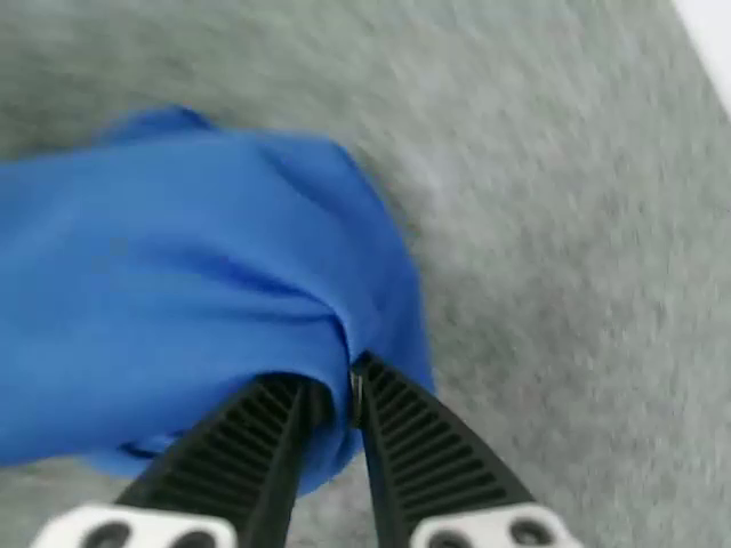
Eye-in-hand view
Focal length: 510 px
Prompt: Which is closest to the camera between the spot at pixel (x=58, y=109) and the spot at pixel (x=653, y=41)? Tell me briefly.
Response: Should be the spot at pixel (x=58, y=109).

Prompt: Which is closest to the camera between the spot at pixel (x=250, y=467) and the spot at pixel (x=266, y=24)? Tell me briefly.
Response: The spot at pixel (x=250, y=467) is nearer the lens.

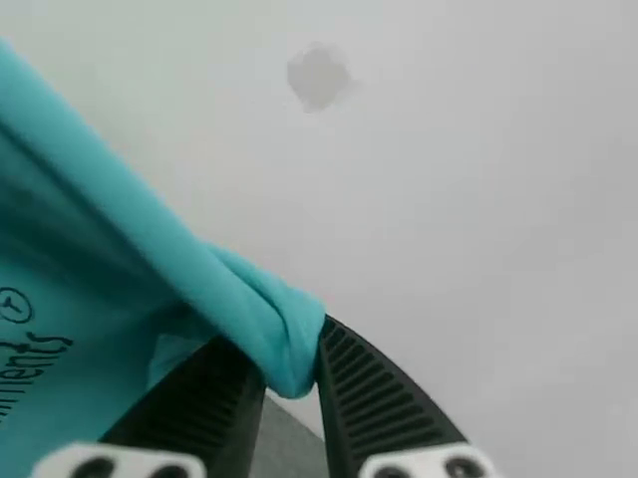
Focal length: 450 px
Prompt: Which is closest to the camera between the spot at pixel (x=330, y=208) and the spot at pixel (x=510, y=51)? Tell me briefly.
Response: Should be the spot at pixel (x=510, y=51).

